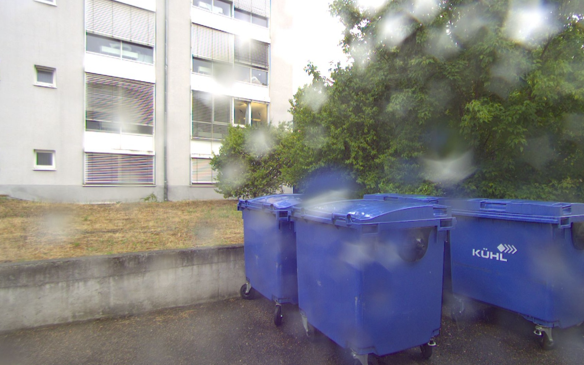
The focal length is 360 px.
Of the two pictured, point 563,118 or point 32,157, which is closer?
point 563,118

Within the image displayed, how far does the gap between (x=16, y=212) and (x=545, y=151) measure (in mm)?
12887

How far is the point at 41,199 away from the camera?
11562 mm

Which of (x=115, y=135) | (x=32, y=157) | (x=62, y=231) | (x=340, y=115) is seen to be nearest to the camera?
(x=62, y=231)

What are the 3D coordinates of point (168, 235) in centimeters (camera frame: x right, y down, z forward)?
(-196, 80, 575)

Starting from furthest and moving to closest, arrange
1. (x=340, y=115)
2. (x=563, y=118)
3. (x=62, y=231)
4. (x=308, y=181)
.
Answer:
(x=308, y=181) → (x=340, y=115) → (x=563, y=118) → (x=62, y=231)

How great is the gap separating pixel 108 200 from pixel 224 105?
25.2ft

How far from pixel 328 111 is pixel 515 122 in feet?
12.5

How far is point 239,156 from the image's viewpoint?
535 inches

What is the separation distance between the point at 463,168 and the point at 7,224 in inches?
377

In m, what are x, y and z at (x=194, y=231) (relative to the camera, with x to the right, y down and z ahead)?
(-1.64, 0.79, 6.07)

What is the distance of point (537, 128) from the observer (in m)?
7.72

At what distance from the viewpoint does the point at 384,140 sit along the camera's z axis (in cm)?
867

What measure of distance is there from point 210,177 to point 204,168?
1.85ft

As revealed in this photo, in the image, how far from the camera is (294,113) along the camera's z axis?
9.28 m

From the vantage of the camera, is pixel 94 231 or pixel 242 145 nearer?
pixel 94 231

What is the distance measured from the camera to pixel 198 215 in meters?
8.74

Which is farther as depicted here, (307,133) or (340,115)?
(307,133)

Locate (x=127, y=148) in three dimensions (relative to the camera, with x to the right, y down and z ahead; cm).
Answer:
(-700, -138, 1540)

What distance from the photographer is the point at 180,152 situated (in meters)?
16.9

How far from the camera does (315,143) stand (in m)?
8.81

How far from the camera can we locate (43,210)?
31.2ft

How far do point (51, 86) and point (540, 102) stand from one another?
1586 centimetres
